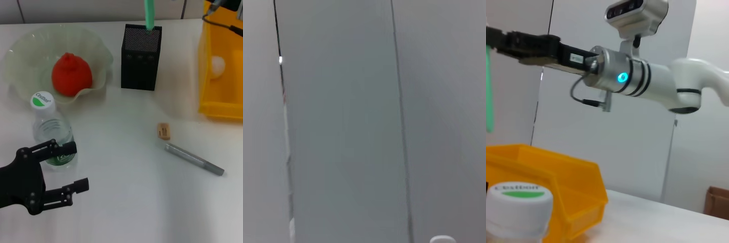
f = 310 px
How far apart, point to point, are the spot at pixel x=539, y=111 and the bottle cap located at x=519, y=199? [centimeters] About 81.2 centimetres
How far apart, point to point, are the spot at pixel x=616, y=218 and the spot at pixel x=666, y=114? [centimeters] About 34.5 centimetres
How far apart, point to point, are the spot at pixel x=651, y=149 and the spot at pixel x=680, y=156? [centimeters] About 181.7 centimetres
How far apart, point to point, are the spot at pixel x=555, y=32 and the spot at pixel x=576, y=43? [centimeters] About 7.4 centimetres
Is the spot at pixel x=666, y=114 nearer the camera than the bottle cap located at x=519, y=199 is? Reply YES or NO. NO
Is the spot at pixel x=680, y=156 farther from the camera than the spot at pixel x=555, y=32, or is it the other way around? The spot at pixel x=680, y=156
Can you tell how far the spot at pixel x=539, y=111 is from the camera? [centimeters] About 93.5 centimetres
